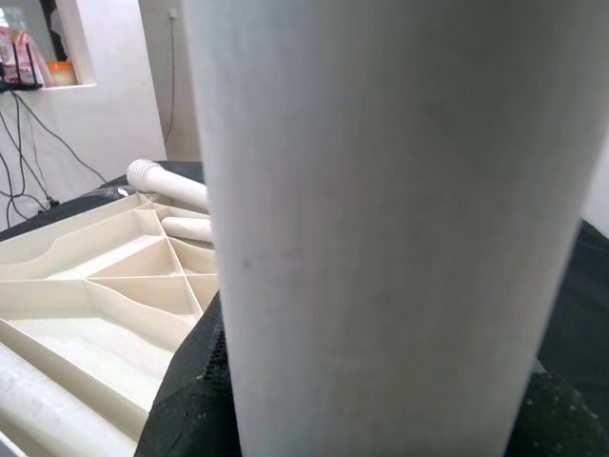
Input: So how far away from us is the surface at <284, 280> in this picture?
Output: 50 millimetres, roughly.
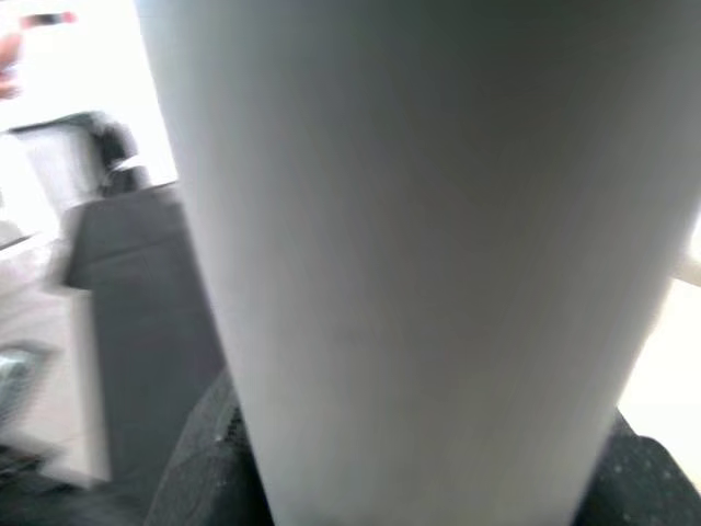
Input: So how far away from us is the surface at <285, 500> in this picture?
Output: 63 millimetres, roughly.
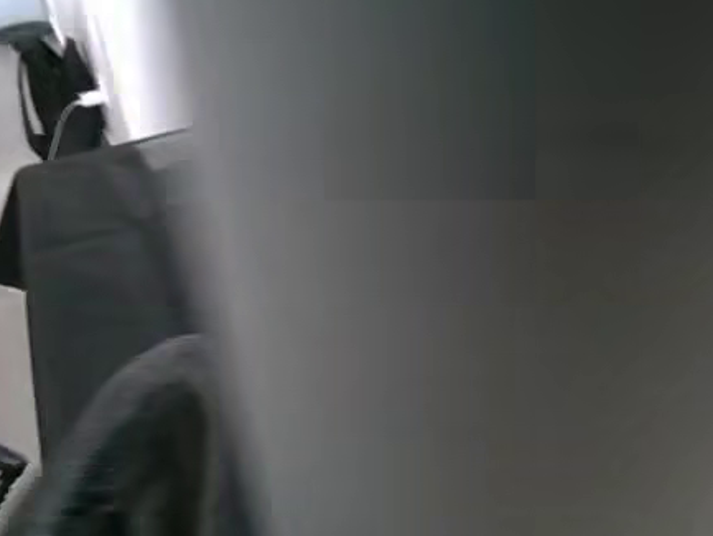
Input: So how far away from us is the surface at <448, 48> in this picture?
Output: 38 millimetres, roughly.
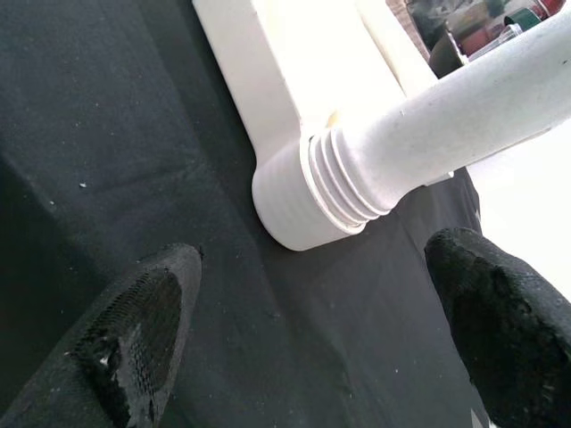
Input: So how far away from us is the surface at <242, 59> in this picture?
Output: 183 millimetres, roughly.
